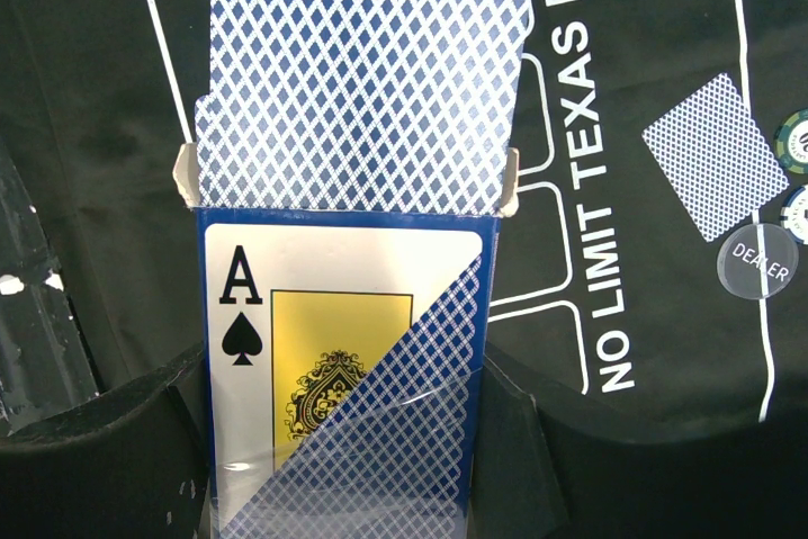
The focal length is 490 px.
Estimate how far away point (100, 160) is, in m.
0.296
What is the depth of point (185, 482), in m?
0.109
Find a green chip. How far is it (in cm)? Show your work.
Pixel: (801, 133)
Edges: (800, 110), (800, 172)
Size in pixels = 172 - 110 = 62 px
Physical size ≈ 3.8 cm
Depth = focal length * physical size / size in pixels = 490 * 3.8 / 62 = 30.0 cm
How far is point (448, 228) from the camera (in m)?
0.104
